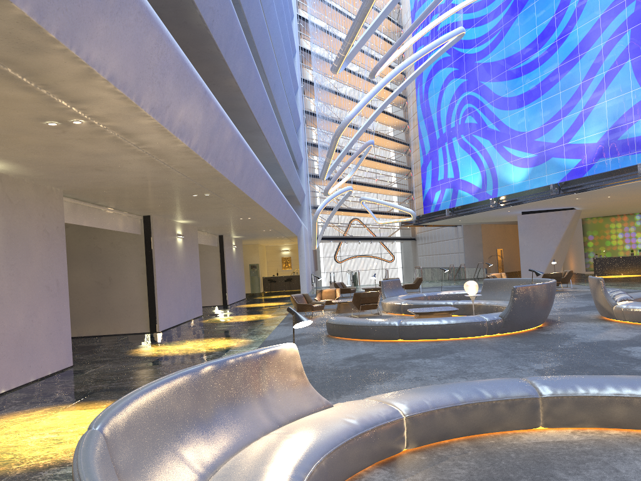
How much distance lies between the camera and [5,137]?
676 cm

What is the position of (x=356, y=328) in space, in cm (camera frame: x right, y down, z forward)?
(76, 146, 1176)

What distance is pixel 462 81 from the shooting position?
35.6m

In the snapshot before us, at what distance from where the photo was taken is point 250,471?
133 inches

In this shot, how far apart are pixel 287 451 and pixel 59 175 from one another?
7.56 meters

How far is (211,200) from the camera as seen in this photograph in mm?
13967

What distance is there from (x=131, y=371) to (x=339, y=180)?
4026 centimetres

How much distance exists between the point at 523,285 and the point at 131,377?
25.2ft

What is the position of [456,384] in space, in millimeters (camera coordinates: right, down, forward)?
(1308, 1203, 5354)

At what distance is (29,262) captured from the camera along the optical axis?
9.49m

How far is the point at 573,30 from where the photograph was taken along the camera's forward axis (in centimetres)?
2606

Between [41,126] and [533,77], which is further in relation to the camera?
[533,77]

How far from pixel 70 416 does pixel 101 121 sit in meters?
3.59

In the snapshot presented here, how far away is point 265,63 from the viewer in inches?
751

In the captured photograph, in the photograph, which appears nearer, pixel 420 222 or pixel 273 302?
pixel 273 302

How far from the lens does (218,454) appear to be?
3.68 meters

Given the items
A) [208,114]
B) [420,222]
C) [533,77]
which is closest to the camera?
[208,114]

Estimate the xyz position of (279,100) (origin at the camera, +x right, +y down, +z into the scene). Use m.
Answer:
(-1.76, -6.81, 23.78)

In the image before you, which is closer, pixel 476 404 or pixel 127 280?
pixel 476 404

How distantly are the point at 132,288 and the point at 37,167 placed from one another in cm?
803

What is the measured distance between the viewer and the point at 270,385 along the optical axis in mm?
4573

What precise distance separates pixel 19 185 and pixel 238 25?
5.31 metres

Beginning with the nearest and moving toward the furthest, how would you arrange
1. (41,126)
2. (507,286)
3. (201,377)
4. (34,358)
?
(201,377), (41,126), (34,358), (507,286)
